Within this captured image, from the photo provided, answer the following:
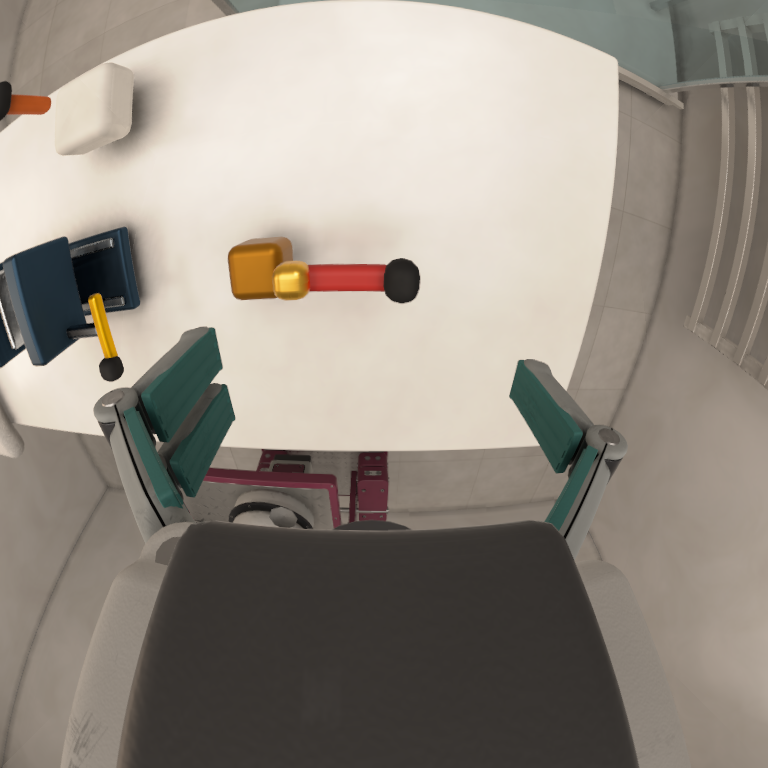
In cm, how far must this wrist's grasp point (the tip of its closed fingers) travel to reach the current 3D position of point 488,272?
26.8

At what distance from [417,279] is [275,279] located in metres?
0.099

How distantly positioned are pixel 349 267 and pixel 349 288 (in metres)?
0.015

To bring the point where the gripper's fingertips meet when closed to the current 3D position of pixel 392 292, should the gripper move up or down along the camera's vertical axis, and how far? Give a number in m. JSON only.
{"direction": "up", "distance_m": 0.060}

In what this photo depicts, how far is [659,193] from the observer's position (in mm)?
979

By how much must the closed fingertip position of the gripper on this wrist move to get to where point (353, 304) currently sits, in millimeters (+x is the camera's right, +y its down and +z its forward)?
(-27, -83, 224)

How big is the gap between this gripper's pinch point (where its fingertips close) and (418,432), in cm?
33.5

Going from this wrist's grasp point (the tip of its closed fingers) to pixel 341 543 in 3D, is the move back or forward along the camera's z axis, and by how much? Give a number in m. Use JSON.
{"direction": "back", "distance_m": 0.111}

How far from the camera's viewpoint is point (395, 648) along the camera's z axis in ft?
0.049

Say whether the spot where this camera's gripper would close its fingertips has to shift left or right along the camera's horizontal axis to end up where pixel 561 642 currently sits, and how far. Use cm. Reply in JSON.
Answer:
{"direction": "right", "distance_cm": 1.7}

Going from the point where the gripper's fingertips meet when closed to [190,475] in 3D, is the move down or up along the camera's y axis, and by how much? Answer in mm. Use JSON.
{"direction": "down", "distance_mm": 34}

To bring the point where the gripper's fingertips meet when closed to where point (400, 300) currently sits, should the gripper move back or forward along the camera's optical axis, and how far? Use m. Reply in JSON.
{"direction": "forward", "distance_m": 0.097}

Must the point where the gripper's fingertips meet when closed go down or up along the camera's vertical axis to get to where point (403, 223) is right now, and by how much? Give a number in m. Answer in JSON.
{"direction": "up", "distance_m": 0.158}

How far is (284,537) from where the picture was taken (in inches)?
0.85

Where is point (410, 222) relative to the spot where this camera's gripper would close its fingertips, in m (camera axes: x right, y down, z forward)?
(0.032, -0.159, 0.179)

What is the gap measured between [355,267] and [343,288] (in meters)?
0.018

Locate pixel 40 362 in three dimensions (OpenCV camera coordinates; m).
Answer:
(-0.348, -0.022, 0.212)

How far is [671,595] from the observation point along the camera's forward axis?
3.109 ft

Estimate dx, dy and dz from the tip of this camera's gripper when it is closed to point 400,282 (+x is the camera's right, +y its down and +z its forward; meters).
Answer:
(0.017, -0.065, 0.087)

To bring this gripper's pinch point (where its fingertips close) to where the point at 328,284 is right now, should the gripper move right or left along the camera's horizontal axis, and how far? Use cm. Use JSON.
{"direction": "left", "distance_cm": 3.4}
